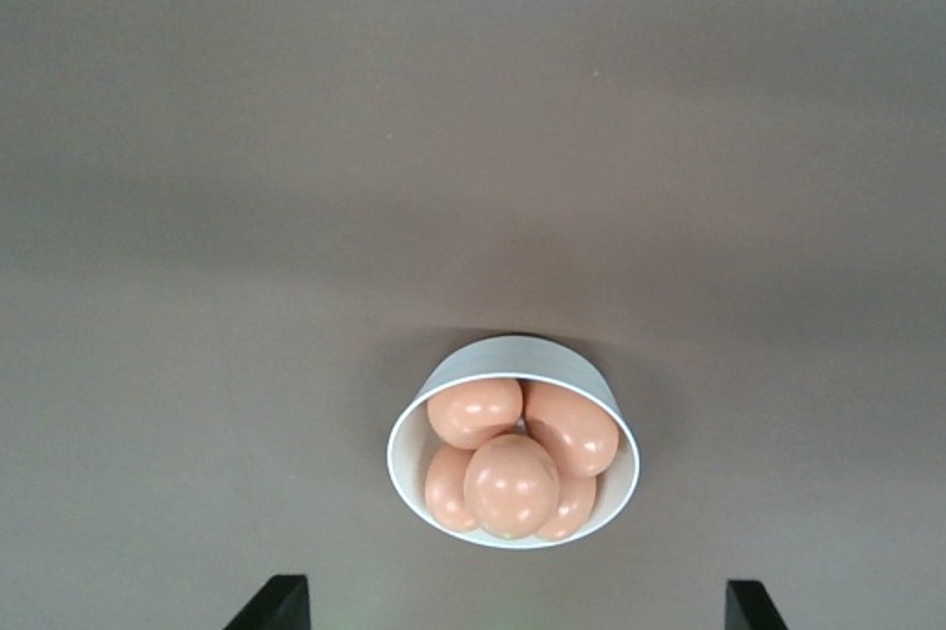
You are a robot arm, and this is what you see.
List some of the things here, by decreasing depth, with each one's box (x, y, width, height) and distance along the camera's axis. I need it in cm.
white bowl: [387, 336, 252, 214], 34.2 cm
brown egg: [424, 446, 54, 87], 33.6 cm
brown egg: [537, 475, 60, 66], 33.6 cm
brown egg: [524, 382, 95, 95], 31.4 cm
brown egg: [426, 378, 96, 71], 31.1 cm
brown egg: [464, 435, 95, 104], 29.7 cm

